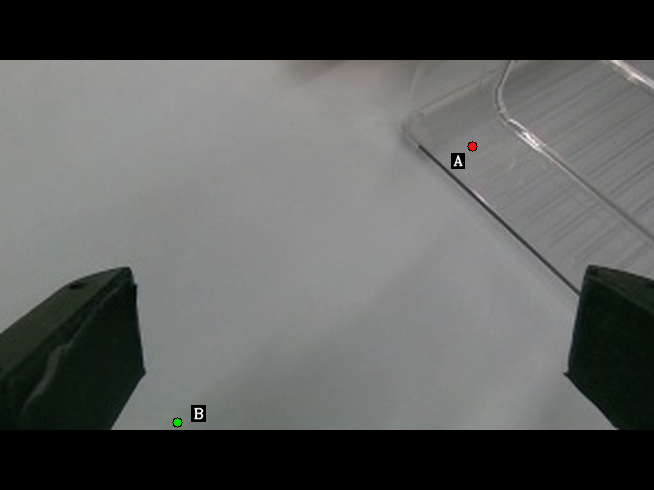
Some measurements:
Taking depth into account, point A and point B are 14.4 cm apart.
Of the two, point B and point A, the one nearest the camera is point B.
